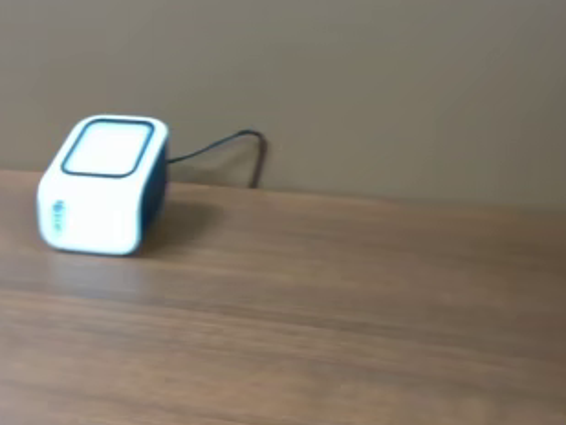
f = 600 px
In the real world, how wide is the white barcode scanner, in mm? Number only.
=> 106
